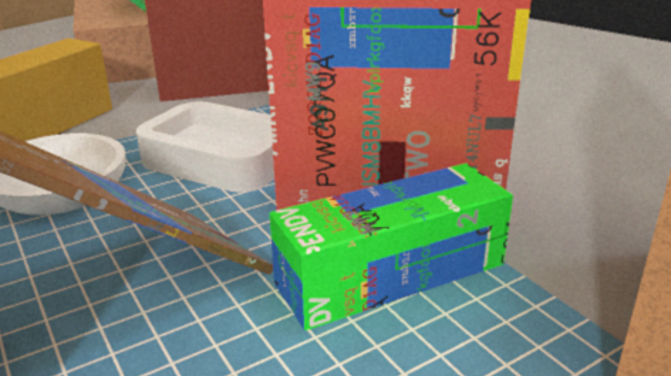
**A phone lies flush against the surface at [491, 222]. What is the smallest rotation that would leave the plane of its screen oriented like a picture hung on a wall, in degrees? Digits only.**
0

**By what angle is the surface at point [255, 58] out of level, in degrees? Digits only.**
90

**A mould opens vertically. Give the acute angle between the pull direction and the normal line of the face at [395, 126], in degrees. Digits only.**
90

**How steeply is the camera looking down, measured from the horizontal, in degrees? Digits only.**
29

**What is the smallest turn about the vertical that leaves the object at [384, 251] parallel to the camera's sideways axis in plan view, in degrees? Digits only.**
26

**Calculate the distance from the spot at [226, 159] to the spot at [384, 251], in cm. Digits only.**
11.7

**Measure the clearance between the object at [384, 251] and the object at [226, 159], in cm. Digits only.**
7.8

